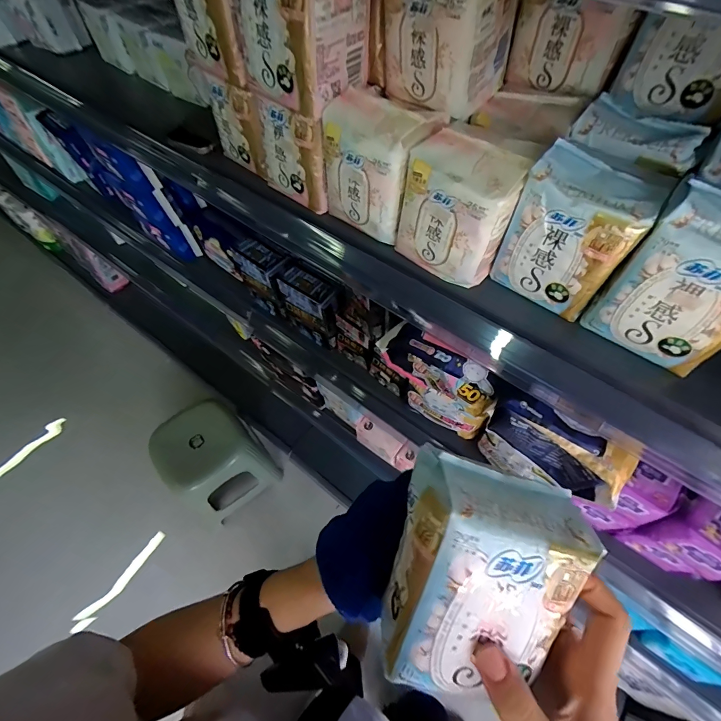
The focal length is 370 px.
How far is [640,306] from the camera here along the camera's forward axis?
303mm

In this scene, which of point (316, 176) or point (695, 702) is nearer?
point (316, 176)

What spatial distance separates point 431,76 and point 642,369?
338mm

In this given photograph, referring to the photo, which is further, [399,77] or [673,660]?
[673,660]

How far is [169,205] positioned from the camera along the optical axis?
739 mm

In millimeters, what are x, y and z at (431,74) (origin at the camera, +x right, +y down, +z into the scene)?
(66, -266, 348)

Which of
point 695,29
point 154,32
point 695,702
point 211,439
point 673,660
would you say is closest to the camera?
point 695,29

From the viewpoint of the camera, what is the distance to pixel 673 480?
44.4cm

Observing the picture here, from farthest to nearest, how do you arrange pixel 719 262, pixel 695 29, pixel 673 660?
pixel 673 660
pixel 695 29
pixel 719 262

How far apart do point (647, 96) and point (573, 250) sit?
17.4 centimetres

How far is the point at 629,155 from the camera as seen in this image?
0.32 metres

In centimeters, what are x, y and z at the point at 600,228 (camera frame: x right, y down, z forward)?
(18.2, -10.0, 28.4)

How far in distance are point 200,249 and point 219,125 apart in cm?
41.6

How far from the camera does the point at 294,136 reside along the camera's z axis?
39.4 cm

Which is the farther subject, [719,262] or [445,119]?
[445,119]

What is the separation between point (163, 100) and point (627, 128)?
2.170 feet

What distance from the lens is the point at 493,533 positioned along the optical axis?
0.20m

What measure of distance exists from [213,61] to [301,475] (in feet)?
4.44

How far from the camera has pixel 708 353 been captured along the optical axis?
0.30m

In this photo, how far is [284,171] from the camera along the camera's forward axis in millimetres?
436

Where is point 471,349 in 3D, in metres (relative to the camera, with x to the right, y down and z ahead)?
(0.131, -0.013, 0.443)

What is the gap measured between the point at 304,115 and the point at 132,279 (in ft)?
5.87

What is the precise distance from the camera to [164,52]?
1.868 ft
